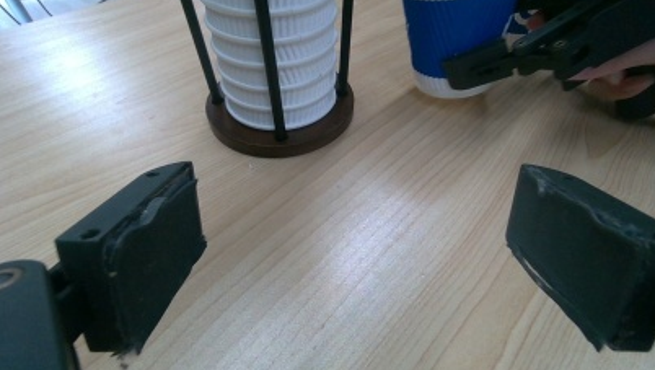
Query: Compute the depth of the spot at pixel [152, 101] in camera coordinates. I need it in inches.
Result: 10.6
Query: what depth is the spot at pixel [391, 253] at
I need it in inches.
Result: 7.1
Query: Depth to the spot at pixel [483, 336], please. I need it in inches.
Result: 6.0
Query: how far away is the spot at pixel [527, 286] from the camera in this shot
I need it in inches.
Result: 6.6
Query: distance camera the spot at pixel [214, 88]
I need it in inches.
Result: 9.6
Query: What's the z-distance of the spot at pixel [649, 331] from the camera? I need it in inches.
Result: 2.5
